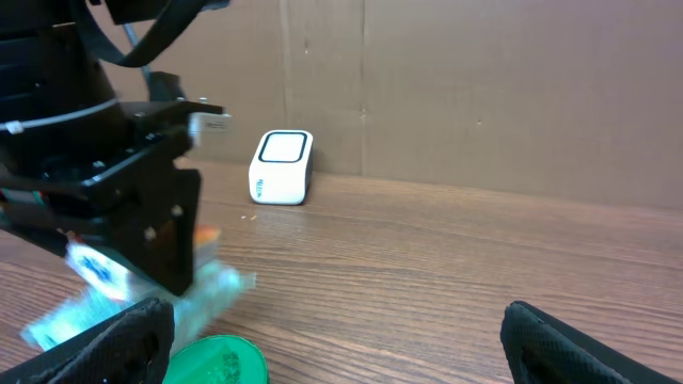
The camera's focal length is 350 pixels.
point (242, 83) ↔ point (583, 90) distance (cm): 56.4
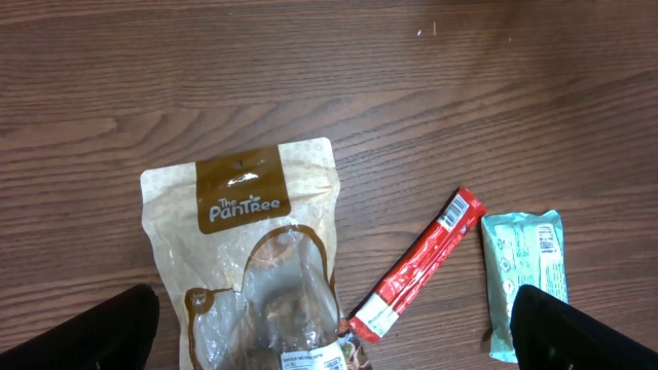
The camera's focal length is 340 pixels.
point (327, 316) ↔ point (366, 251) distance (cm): 6.4
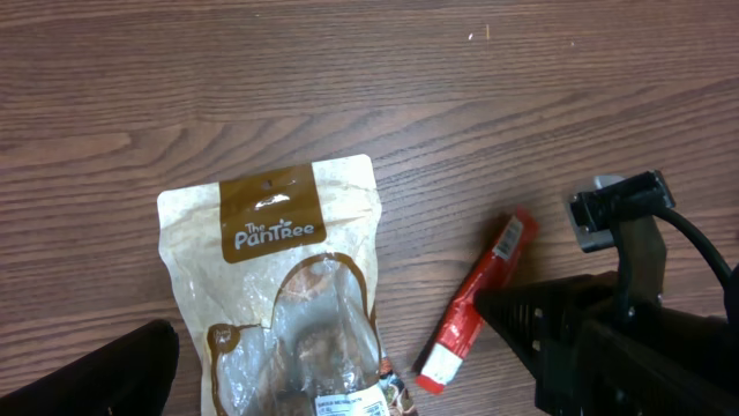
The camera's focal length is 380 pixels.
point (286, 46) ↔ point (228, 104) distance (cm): 6.5
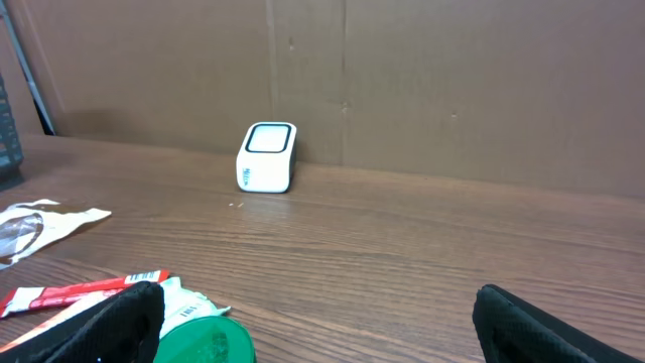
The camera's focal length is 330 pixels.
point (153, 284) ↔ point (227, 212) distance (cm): 41.9
